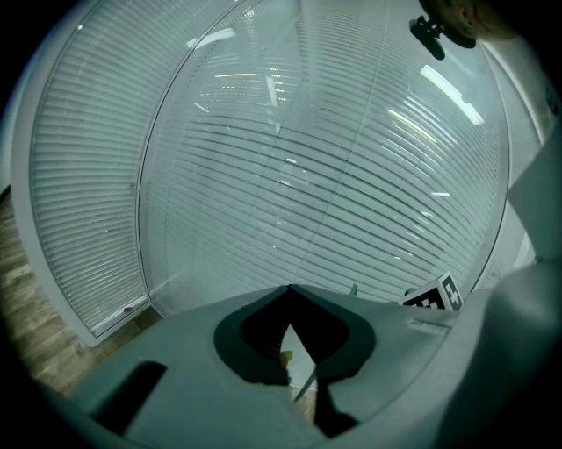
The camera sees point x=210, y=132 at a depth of 0.279 m.
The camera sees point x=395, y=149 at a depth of 0.209 m.
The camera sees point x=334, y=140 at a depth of 0.234 m.
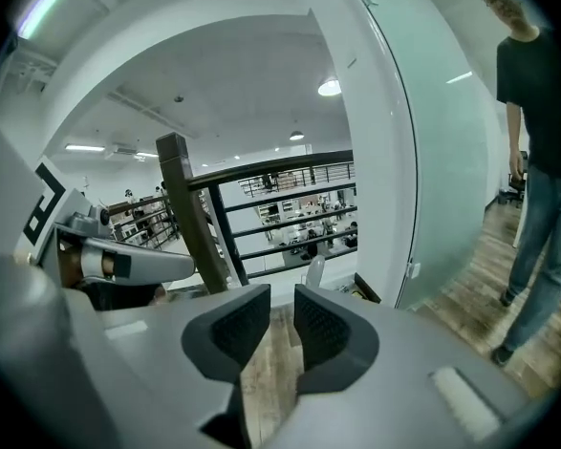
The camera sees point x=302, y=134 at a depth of 4.514 m.
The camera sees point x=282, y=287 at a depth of 1.053 m.
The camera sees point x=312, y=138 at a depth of 4.773 m.
